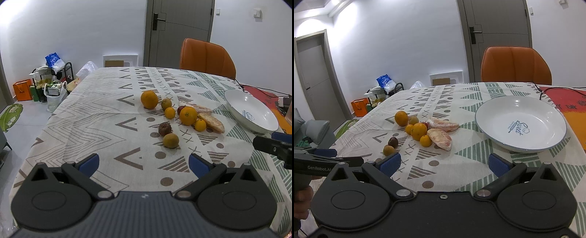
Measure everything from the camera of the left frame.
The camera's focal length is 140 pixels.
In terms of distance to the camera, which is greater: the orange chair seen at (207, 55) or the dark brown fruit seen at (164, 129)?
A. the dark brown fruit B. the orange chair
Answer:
B
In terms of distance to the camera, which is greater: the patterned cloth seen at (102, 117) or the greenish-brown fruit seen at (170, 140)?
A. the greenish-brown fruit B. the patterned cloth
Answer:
B
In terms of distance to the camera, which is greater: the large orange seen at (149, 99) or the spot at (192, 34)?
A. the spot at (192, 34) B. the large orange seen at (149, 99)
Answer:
A
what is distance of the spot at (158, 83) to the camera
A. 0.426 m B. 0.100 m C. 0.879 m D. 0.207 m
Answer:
A
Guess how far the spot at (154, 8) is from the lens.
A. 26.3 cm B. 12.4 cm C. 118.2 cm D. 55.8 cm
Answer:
C
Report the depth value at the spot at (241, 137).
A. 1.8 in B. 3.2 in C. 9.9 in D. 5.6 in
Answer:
C
